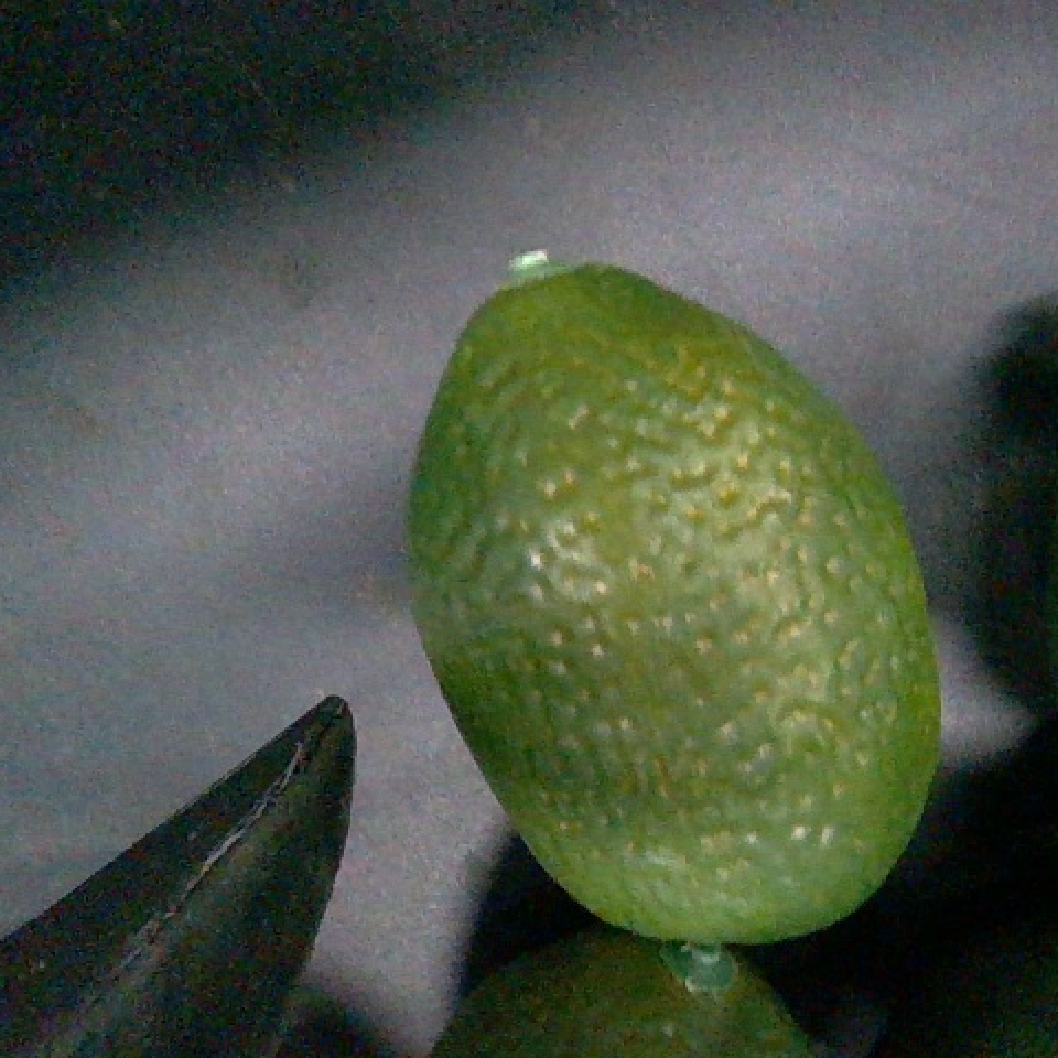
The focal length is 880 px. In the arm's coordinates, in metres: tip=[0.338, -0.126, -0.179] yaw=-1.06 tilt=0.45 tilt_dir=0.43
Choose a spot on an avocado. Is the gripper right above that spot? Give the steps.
Avocado: at (677, 598)
Where the gripper would land: (711, 736)
Offset right in the picture ≈ -0.006 m
Offset up in the picture ≈ 0.018 m
Picture right, in the arm's axes = (cos(yaw), sin(yaw)) = (cos(-1.06), sin(-1.06)) = (0.489, -0.872)
Picture up, in the arm's axes = (-sin(yaw), cos(yaw)) = (0.872, 0.489)
Move = offset right × picture right + offset up × picture up = -0.006 × (0.489, -0.872) + 0.018 × (0.872, 0.489) = (0.013, 0.014) m
Target = tip + move = (0.338, -0.126) + (0.013, 0.014) = (0.351, -0.112) m
Distance to move = √(0.013² + 0.014²) = 0.019 m
Lined up (within 0.02 m)? 0.019 < 0.02, so yes
